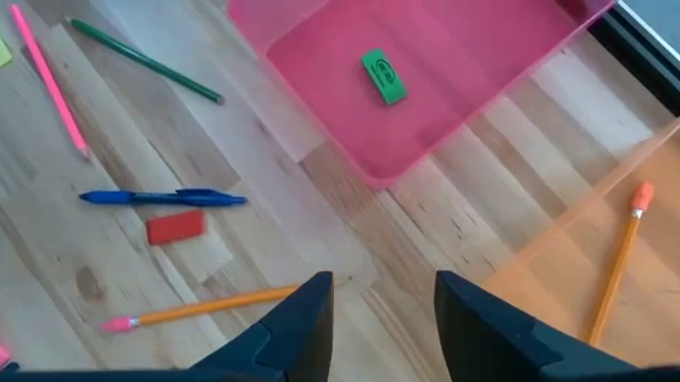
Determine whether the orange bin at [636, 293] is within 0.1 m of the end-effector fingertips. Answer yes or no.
No.
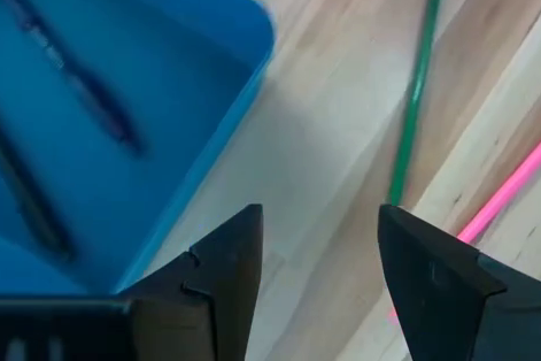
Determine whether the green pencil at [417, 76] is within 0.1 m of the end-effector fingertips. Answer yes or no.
No.
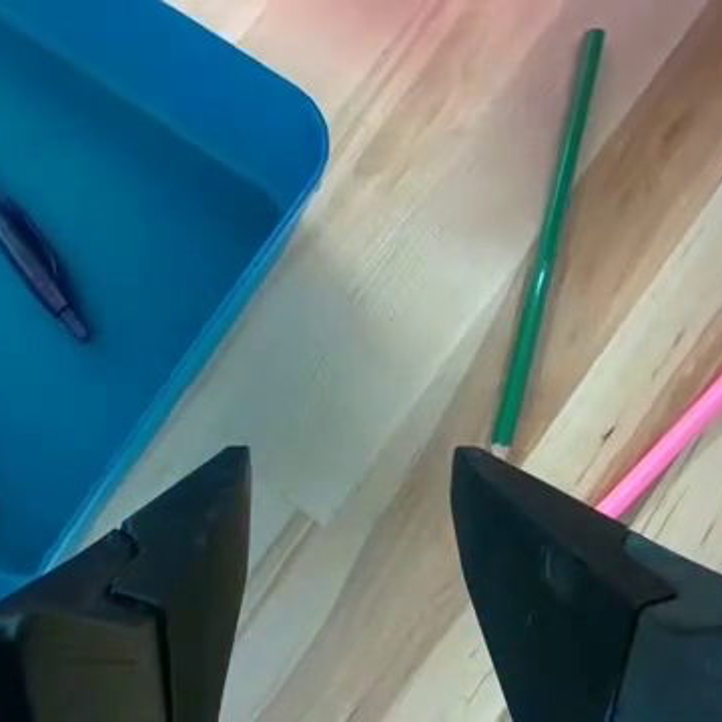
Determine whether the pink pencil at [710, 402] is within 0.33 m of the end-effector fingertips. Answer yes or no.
Yes.
